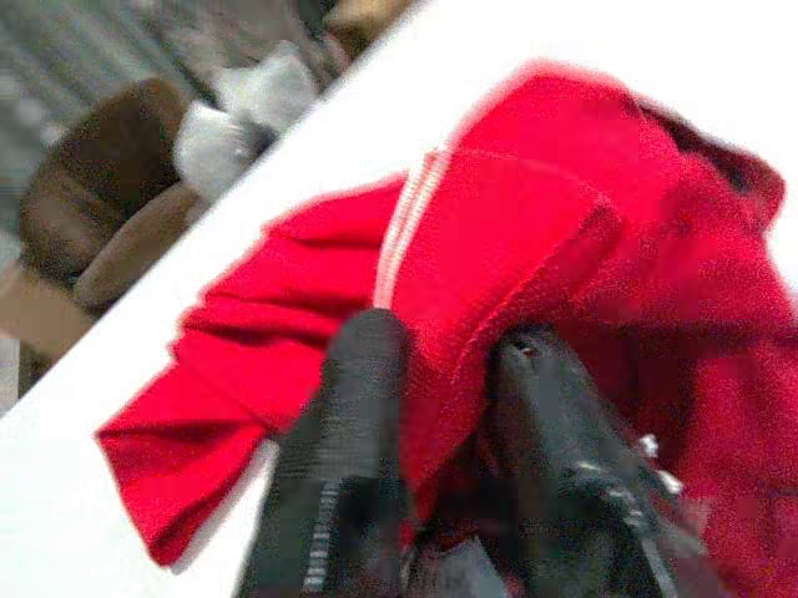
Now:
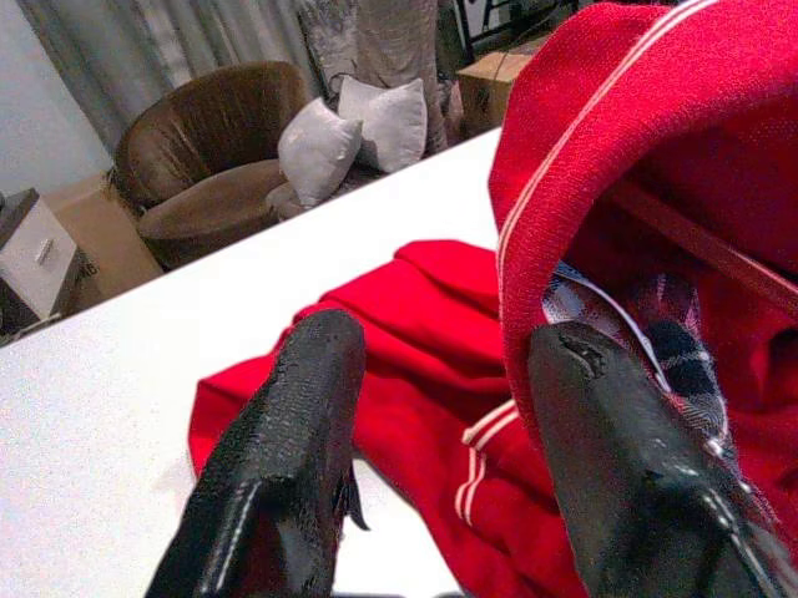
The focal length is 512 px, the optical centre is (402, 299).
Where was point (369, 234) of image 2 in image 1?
[268, 213]
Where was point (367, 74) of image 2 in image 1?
[235, 57]
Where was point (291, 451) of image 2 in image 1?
on the gripper
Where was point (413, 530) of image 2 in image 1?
hidden
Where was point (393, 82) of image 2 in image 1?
[261, 54]
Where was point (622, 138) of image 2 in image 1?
moved
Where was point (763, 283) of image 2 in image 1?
moved
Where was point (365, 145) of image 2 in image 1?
[260, 130]
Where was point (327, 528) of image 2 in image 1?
on the gripper
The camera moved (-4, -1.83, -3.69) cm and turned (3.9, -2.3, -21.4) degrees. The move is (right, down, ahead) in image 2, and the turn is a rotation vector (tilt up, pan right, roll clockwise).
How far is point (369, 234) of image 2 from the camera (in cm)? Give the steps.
In image 1: (268, 213)
Lens distortion: small
Corrected for the turn = (268, 213) rotated by (-3.9, 2.3, 21.4) degrees = (324, 210)
Shift in x = 324 - 369 = -45 px
Pixels from centre = 324 - 402 = -78 px
Depth = (focal length × move right - pixels from centre × move ahead) / shift = (512 × (-4) - (-78) × (-3.69)) / (-45) = (-2048 - 287.82) / (-45) = -2335.82 / (-45) = 51.9 cm
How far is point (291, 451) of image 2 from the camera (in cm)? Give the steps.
In image 1: it moves with the camera, so can't triangulate
Depth ≈ 6.1 cm
